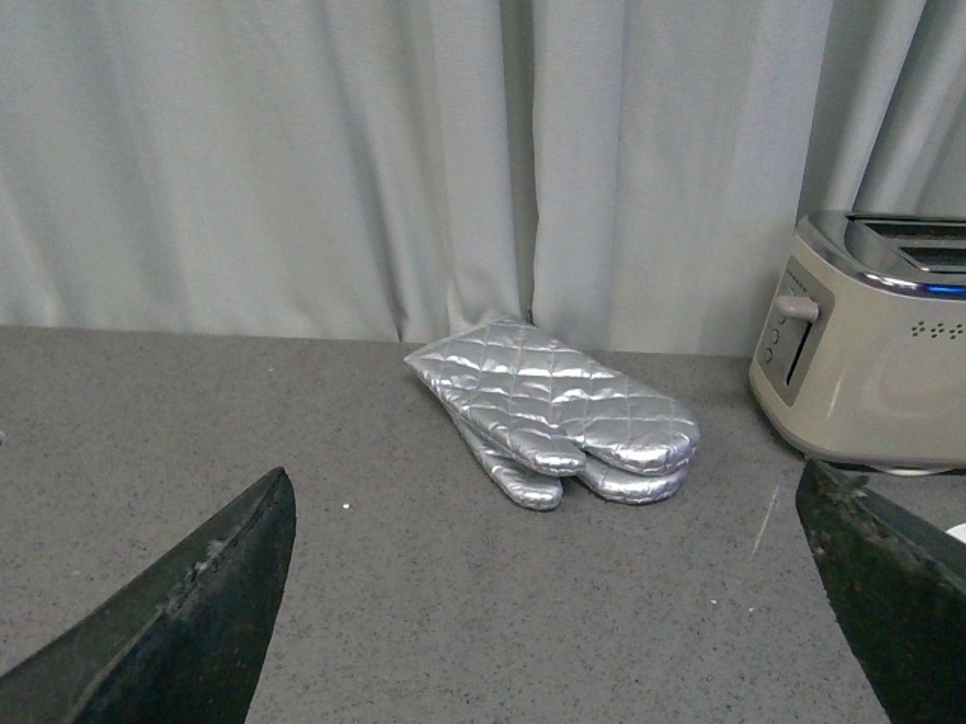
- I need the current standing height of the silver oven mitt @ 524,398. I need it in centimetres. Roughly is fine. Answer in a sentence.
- As it sits, the silver oven mitt @ 524,398 is 5cm tall.
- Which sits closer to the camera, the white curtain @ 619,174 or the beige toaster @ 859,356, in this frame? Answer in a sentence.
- Comparing the white curtain @ 619,174 with the beige toaster @ 859,356, the nearer to the camera is the beige toaster.
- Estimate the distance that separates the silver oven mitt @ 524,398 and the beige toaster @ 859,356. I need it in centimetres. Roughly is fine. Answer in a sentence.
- The distance of the silver oven mitt @ 524,398 from the beige toaster @ 859,356 is about 28cm.
